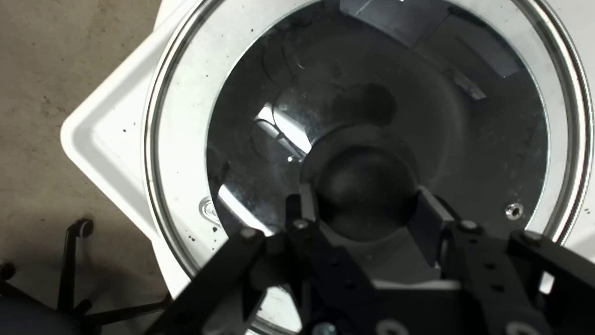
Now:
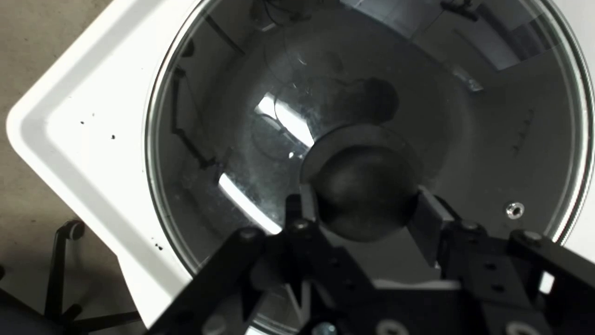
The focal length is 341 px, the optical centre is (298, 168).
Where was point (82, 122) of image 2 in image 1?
[124, 130]
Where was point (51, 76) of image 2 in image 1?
[102, 91]
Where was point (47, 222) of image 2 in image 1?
[56, 221]
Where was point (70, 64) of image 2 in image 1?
[118, 81]
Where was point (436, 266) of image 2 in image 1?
on the gripper
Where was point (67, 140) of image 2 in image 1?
[111, 146]
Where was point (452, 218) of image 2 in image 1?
on the gripper
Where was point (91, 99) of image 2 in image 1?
[133, 110]
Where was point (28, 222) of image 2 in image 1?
[38, 221]
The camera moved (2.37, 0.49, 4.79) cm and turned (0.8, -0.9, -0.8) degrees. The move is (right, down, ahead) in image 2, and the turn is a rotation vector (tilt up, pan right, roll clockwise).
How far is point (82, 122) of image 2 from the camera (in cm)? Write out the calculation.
Same point in image 1: (124, 130)
Lens distortion: small
Without the rotation = (124, 130) rotated by (-0.8, 0.9, 0.8) degrees = (131, 133)
Parallax in x = 131 - 82 = 49 px
Pixels from centre = 131 - 298 = -167 px
Depth = (focal length * move right - pixels from centre * move ahead) / parallax = (341 * 2.37 - (-167) * 4.79) / 49 = (808.17 - (-799.93)) / 49 = 1608.1 / 49 = 32.8 cm
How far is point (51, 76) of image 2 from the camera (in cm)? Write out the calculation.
Same point in image 1: (102, 91)
Lens distortion: small
Without the rotation = (102, 91) rotated by (-0.8, 0.9, 0.8) degrees = (111, 94)
Parallax in x = 111 - 51 = 60 px
Pixels from centre = 111 - 298 = -187 px
Depth = (focal length * move right - pixels from centre * move ahead) / parallax = (341 * 2.37 - (-187) * 4.79) / 60 = (808.17 - (-895.73)) / 60 = 1703.9 / 60 = 28.4 cm
